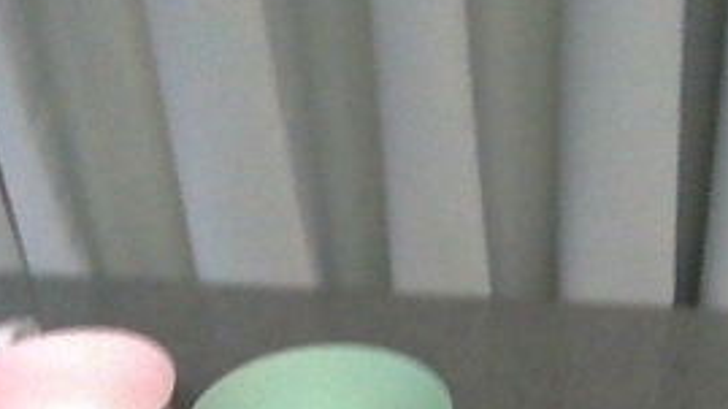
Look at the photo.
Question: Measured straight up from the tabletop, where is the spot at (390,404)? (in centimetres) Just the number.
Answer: 2.3

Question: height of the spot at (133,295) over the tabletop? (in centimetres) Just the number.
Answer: 0.0

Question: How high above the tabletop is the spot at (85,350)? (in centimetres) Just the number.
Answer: 4.0

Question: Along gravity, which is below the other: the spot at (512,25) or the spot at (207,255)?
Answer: spot at (207,255)

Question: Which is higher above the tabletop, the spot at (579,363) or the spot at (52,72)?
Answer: spot at (52,72)

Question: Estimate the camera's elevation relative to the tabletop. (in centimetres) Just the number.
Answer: 31.6

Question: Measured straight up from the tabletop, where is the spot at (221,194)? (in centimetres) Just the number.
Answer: 6.0

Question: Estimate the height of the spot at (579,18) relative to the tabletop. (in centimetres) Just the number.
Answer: 16.2

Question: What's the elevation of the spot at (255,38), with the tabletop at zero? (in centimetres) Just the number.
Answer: 15.4

